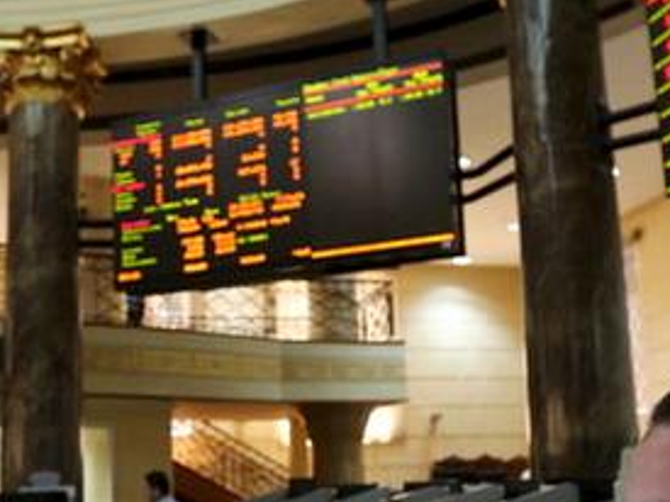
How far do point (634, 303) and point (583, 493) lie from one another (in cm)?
822

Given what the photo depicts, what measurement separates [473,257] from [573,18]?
9663 mm

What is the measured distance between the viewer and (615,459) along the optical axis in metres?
5.68

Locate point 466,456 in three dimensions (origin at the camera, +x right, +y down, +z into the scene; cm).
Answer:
(204, 326, 1561)

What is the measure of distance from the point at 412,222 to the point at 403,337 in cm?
949

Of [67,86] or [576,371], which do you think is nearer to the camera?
[576,371]

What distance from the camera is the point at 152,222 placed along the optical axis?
23.1 feet

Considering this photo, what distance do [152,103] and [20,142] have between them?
2.74 metres

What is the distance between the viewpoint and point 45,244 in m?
7.51

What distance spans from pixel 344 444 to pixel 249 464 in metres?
2.40

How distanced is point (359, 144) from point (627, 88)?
181 inches

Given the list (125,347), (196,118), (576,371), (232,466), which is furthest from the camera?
(232,466)

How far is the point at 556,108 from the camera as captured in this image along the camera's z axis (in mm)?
6045

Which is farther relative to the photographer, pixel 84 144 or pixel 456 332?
pixel 456 332

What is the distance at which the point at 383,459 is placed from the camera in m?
15.6

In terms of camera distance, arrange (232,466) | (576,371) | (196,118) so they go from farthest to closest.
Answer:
(232,466), (196,118), (576,371)

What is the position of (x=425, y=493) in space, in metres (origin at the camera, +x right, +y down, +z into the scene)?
(0.69, 1.89, 7.68)

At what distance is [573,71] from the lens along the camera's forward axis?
6.15 m

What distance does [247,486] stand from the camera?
15.4m

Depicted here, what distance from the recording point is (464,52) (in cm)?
911

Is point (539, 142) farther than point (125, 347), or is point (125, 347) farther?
point (125, 347)

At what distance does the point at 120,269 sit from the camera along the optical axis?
7072 millimetres

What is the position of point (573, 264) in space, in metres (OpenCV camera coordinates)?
(1.36, 0.09, 5.85)
